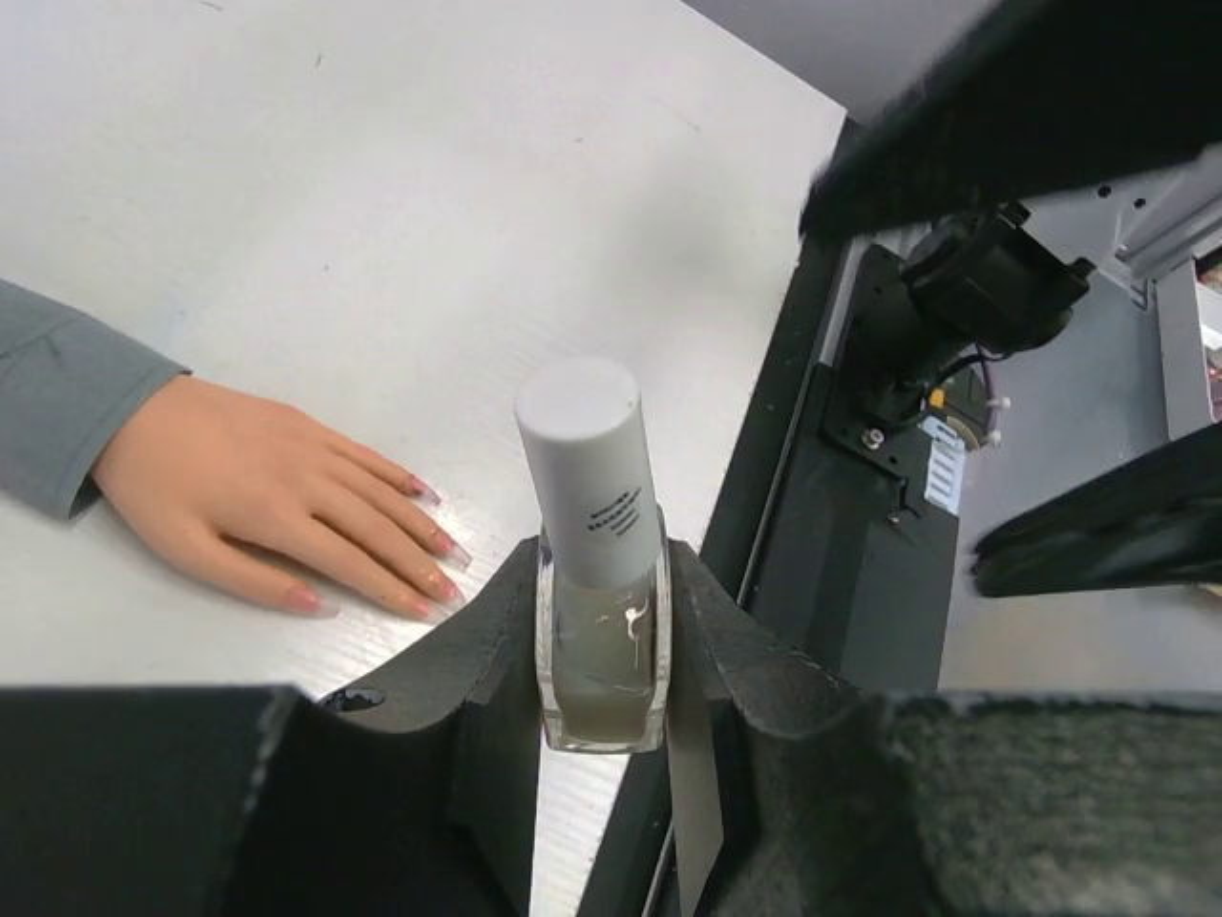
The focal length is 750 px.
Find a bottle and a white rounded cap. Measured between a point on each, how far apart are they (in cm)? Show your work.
Bottle: at (604, 568), depth ≈ 10.2 cm
White rounded cap: at (579, 409), depth ≈ 8.7 cm
Offset across the image ≈ 2.0 cm
Depth offset = 10.2 − 8.7 = 1.5 cm
Distance = √(offset across the image² + depth offset²) = √(2.0² + 1.5²) = 2.5 cm
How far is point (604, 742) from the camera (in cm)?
11.7
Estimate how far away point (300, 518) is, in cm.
32.7
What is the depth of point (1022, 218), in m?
0.40
